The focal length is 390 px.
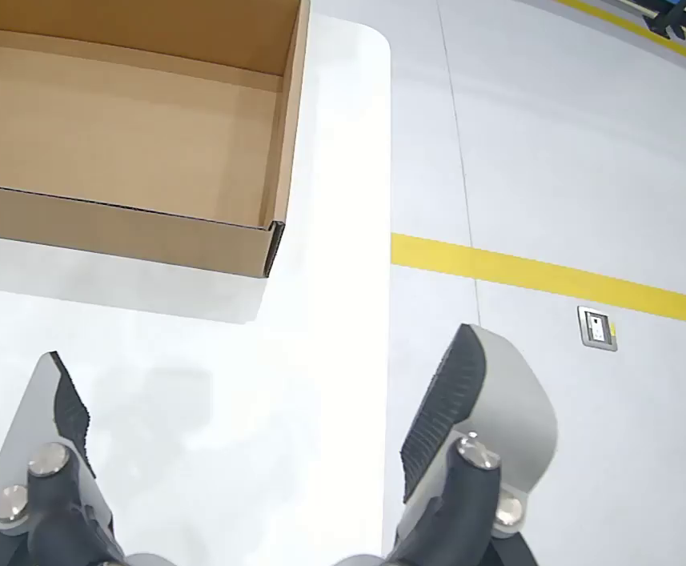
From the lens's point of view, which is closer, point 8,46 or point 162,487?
point 162,487

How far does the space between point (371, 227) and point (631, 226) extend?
1310mm

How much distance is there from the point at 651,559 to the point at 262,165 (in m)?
1.176

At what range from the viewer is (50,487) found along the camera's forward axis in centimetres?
6.3

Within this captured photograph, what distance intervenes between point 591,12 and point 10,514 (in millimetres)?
2515

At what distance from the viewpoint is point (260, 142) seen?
1.012 ft

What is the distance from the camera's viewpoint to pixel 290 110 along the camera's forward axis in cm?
24.3

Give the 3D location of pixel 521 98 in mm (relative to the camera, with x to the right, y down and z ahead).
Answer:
(604, -624, 1445)

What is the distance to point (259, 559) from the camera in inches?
7.83

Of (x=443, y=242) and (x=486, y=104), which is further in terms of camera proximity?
(x=486, y=104)

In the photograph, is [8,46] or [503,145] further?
[503,145]

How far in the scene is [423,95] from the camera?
1329mm

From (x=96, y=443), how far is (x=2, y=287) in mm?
120

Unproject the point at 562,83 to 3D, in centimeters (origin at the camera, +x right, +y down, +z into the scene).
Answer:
(79.4, -72.2, 155.1)

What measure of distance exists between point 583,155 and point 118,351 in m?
1.559

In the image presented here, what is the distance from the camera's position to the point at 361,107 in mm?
363

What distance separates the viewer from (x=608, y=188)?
4.445 feet

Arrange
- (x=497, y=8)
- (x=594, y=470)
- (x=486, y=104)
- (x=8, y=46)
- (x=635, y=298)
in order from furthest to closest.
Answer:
(x=497, y=8) > (x=486, y=104) > (x=635, y=298) > (x=594, y=470) > (x=8, y=46)

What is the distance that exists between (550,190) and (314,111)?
3.714 feet

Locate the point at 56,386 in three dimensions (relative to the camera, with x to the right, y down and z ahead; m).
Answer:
(-0.071, 0.026, 0.084)

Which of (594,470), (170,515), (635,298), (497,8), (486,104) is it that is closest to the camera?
(170,515)

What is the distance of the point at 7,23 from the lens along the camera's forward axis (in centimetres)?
28.4

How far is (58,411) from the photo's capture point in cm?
8.0
